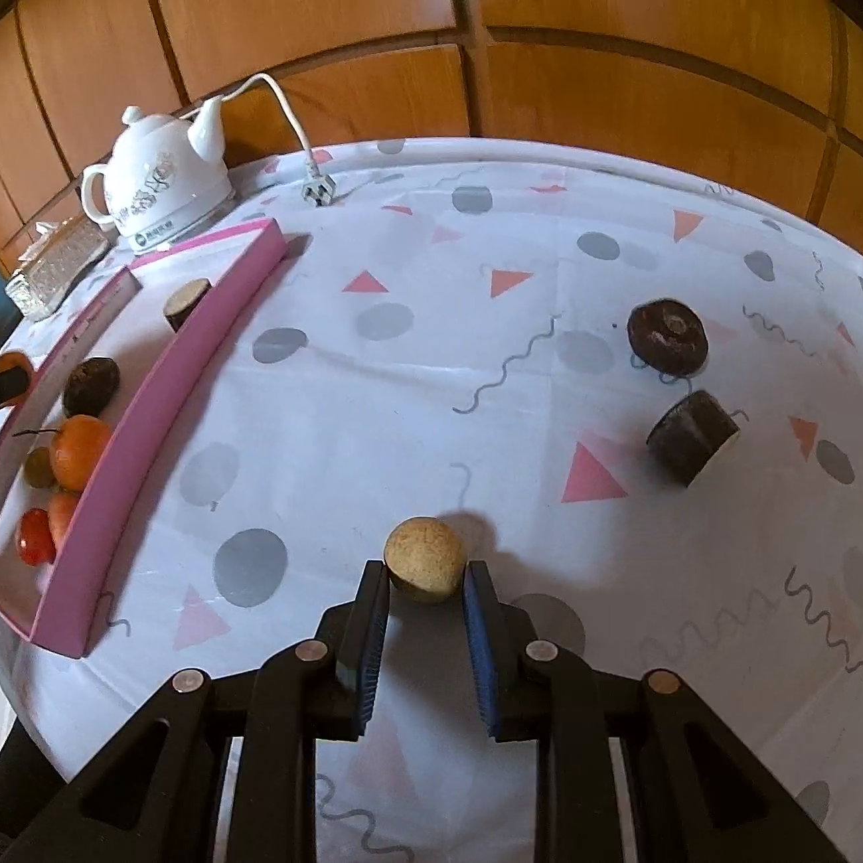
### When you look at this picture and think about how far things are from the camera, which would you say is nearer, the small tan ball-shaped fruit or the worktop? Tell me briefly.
The small tan ball-shaped fruit, it seems.

